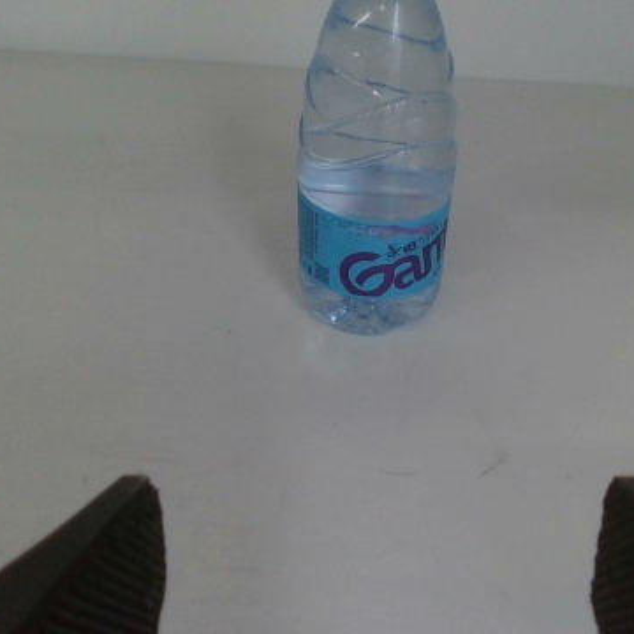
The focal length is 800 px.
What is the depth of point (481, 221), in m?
0.439
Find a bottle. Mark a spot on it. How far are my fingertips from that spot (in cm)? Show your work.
Where the fingertips would meet: at (387, 529), depth ~ 11.9 cm
Bottle: at (375, 168), depth ~ 30.5 cm
Forward = object depth - fingertip depth = 30.5 - 11.9 = 18.6 cm
Right of the fingertips ~ 0.6 cm
Down from the fingertips ~ -8.8 cm
Straight-line distance = sqrt(forward**2 + right**2 + down**2) = sqrt(18.6**2 + 0.6**2 + (-8.8)**2) = 20.6 cm
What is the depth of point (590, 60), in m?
0.589
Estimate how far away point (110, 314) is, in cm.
36.3
